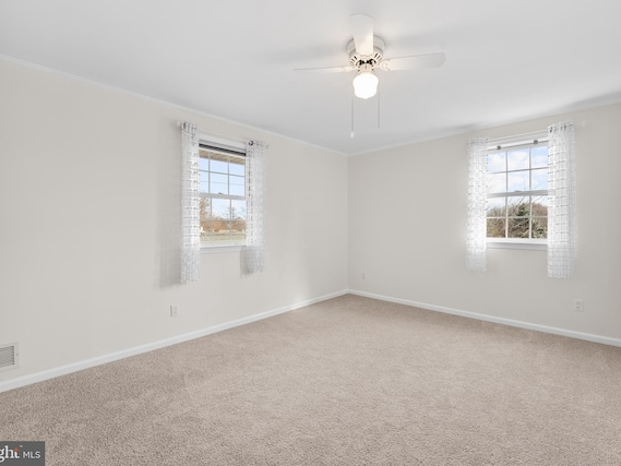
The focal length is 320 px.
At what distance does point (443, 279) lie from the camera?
438 centimetres

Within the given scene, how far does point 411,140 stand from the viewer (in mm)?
4589

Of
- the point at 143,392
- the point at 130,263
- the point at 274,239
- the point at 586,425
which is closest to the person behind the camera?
the point at 586,425

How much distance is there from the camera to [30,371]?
2.55m

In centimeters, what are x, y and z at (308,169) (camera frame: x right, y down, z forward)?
(-3, -94, 481)

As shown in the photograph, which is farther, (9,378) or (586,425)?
(9,378)

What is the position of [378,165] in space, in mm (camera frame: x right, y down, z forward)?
(1068, -1066, 5083)

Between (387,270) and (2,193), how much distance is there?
4.38 meters

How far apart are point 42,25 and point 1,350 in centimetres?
226

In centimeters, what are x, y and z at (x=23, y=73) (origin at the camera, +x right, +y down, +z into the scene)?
(-216, -120, 250)

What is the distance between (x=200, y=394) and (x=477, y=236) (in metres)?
3.44

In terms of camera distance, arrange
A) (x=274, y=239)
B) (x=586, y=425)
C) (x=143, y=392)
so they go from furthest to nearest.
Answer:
1. (x=274, y=239)
2. (x=143, y=392)
3. (x=586, y=425)

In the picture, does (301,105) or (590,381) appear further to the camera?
(301,105)

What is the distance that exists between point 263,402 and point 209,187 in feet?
7.84

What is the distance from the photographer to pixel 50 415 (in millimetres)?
2108

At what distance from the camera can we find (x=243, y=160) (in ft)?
13.2

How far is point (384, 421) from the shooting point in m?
2.00

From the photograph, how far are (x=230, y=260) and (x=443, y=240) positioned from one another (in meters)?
2.80

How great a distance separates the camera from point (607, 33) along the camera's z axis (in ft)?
6.72

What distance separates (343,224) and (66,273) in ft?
12.4

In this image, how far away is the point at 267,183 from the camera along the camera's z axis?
4250 mm

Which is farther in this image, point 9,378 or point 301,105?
point 301,105

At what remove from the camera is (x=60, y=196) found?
8.77 feet
